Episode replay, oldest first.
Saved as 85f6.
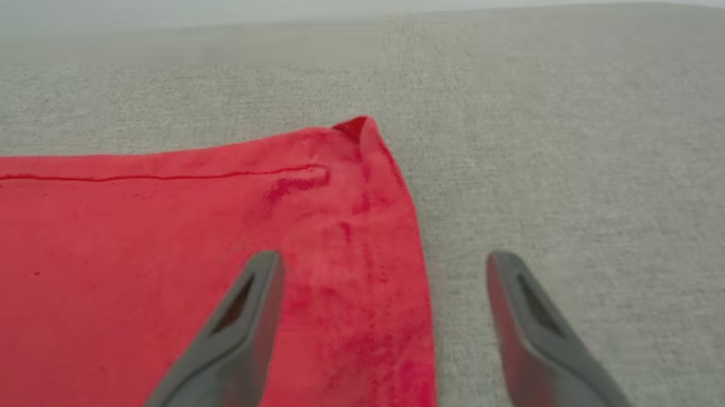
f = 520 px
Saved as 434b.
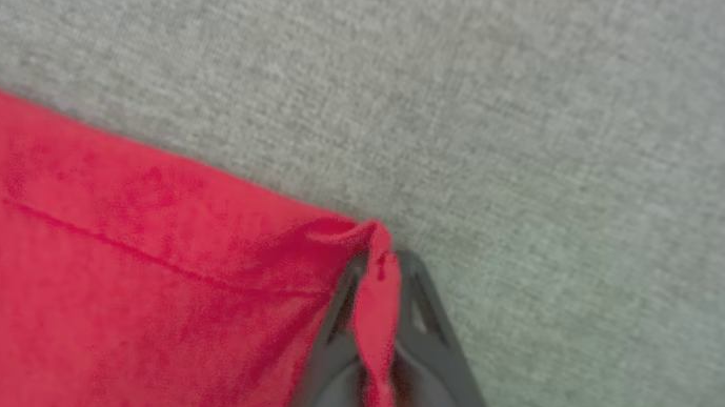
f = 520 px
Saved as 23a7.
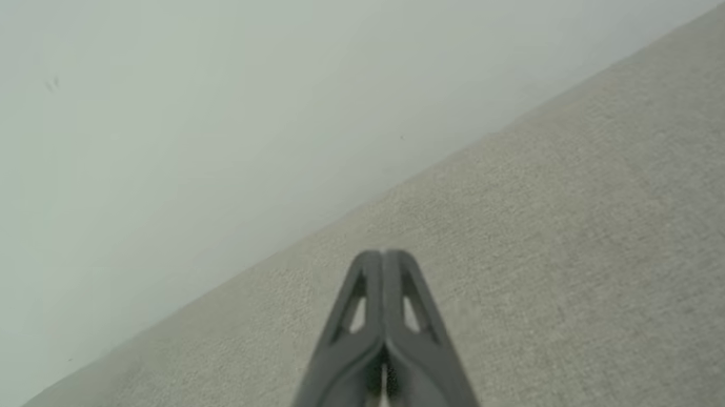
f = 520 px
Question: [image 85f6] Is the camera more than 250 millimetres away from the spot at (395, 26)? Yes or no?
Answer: yes

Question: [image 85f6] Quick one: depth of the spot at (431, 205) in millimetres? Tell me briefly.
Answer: Depth: 201 millimetres.

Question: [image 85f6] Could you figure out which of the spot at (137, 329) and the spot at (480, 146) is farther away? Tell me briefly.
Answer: the spot at (480, 146)

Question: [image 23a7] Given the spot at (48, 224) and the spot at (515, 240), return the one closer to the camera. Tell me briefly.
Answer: Going with the spot at (515, 240).

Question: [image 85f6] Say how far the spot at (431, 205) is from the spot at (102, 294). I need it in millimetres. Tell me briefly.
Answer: Around 123 millimetres, point to point.

